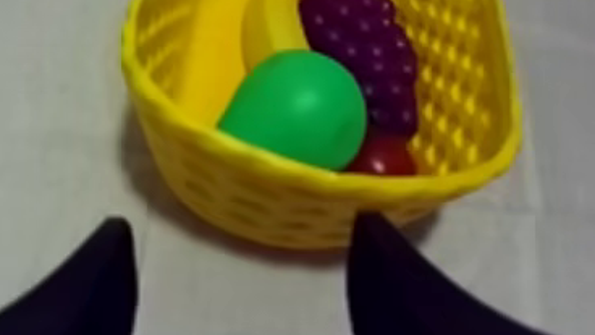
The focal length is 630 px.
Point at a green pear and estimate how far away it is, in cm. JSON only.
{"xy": [295, 109], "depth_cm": 28.1}
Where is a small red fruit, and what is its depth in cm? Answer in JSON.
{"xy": [387, 159], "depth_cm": 31.9}
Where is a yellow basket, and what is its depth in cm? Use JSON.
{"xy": [241, 177], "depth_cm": 23.9}
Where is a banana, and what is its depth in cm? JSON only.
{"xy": [278, 12], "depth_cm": 36.8}
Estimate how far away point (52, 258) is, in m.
0.289
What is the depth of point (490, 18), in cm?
32.4
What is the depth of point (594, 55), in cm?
46.3
